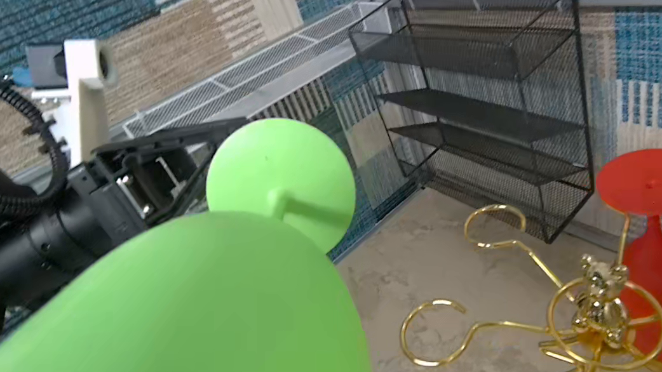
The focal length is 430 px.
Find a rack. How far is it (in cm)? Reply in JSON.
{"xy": [476, 89], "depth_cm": 77.0}
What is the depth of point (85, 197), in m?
0.274
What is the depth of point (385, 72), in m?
0.897
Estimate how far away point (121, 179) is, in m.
0.266
